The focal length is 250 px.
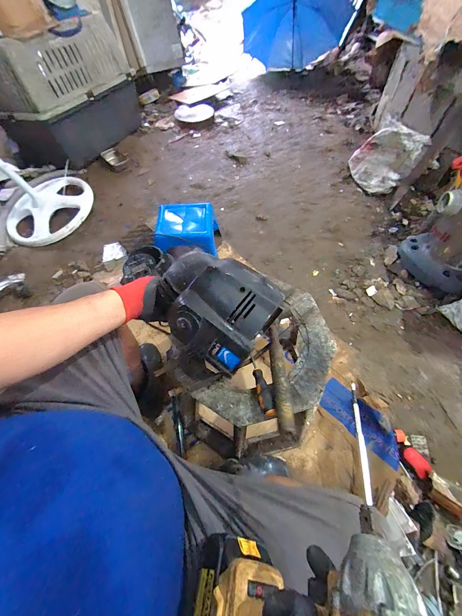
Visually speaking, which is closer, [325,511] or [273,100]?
[325,511]

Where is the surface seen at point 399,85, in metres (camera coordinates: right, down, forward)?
(1.007, -1.325, 1.494)

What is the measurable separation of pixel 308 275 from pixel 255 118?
1.46 meters

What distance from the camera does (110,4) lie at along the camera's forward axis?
1.81 m

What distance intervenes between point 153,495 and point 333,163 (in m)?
1.88

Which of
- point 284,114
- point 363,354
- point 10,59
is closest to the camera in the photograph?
point 363,354

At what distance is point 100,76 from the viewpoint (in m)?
1.47

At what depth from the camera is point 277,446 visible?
781 millimetres

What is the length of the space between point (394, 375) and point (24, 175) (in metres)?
2.22

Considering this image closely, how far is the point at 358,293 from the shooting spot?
45.10 inches

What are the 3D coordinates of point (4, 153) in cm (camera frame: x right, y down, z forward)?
(-136.0, -92.8, 150.7)

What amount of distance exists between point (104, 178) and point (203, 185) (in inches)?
24.45

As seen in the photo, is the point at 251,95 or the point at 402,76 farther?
the point at 251,95

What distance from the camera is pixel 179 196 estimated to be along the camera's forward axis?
1.46 m

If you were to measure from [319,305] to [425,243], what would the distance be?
0.60 meters

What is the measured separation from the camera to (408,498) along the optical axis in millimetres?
673

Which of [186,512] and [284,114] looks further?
[284,114]

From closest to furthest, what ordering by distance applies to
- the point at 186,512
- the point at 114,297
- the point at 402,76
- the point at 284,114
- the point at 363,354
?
the point at 186,512 < the point at 114,297 < the point at 363,354 < the point at 402,76 < the point at 284,114

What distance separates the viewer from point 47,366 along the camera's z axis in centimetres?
36.7

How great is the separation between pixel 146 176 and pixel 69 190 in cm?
44.2

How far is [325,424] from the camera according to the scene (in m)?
0.81

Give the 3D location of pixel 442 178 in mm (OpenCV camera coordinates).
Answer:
(1145, -702, 1357)

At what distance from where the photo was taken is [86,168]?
156.9 centimetres
